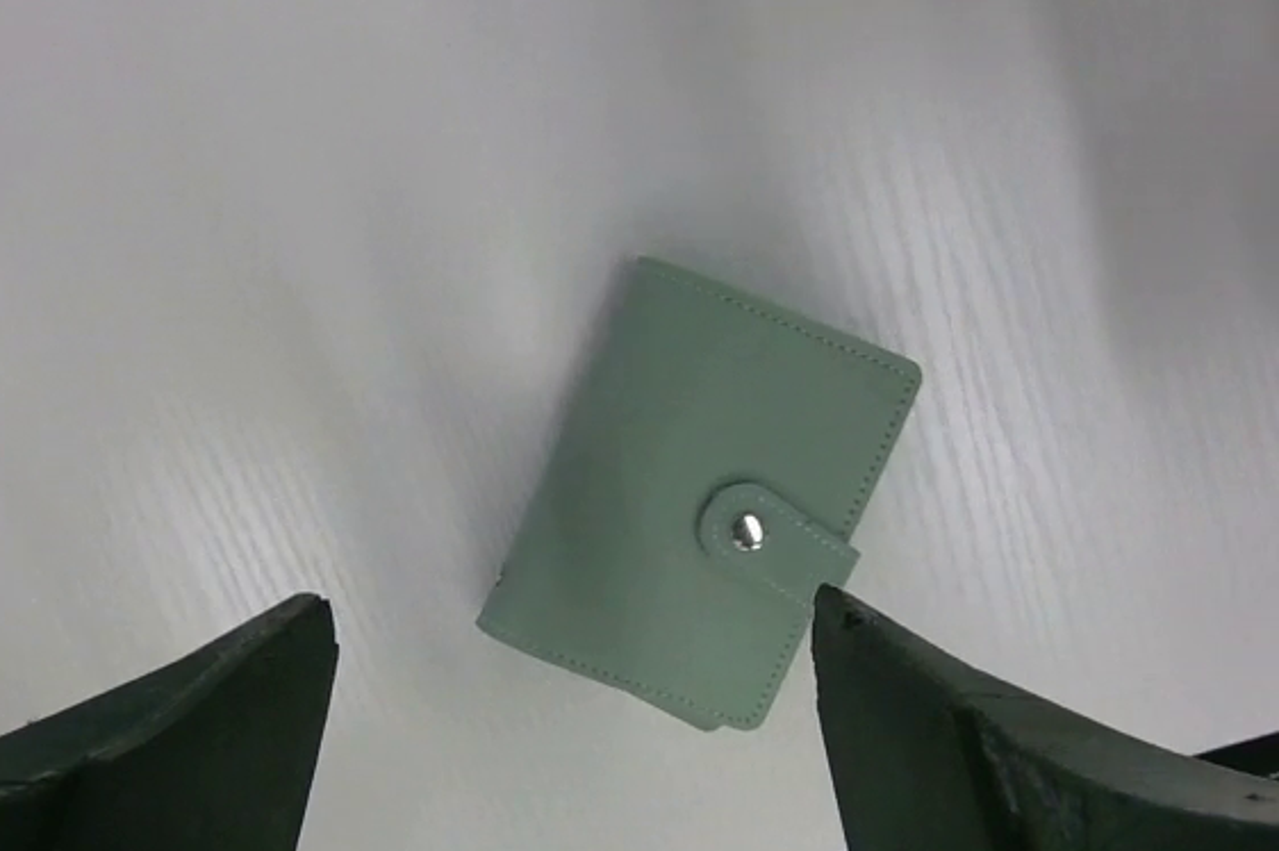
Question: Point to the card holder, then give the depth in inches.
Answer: (699, 499), 8.7 inches

